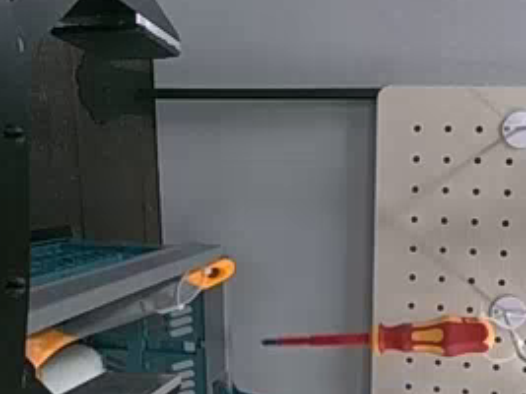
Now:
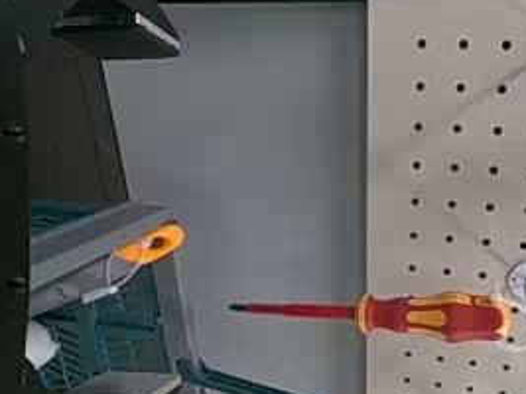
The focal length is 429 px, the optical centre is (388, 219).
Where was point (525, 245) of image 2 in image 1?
[502, 282]
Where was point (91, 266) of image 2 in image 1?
[166, 287]
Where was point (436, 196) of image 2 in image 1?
[430, 244]
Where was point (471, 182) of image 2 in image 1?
[458, 231]
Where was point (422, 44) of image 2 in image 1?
[417, 128]
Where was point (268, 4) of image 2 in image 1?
[298, 100]
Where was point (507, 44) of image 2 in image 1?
[479, 128]
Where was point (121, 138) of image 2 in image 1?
[163, 203]
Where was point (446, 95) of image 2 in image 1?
[436, 165]
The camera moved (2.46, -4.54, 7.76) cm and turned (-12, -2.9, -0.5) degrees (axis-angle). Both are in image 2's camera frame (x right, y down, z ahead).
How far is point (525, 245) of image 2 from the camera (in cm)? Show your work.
Match in image 1: (502, 282)
Lens distortion: small
With the camera's turn undone = (502, 282) rotated by (12, 2.9, 0.5) degrees = (524, 193)
Shift in y = 193 - 245 = -52 px
Pixels from centre = 193 - 219 = -26 px
Depth = (focal length * move down - pixels from centre * move ahead) / shift = (429 * (-4.54) - (-26) * 7.76) / (-52) = (-1947.66 - (-201.76)) / (-52) = -1745.9 / (-52) = 33.6 cm
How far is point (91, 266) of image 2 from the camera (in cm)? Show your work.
Match in image 1: (166, 287)
Lens distortion: small
With the camera's turn undone = (166, 287) rotated by (12, 2.9, 0.5) degrees = (195, 194)
Shift in x = 195 - 91 = 104 px
Pixels from centre = 195 - 388 = -193 px
Depth = (focal length * move right - pixels from centre * move ahead) / shift = (429 * 2.46 - (-193) * 7.76) / 104 = (1055.34 - (-1497.68)) / 104 = 2553.02 / 104 = 24.5 cm
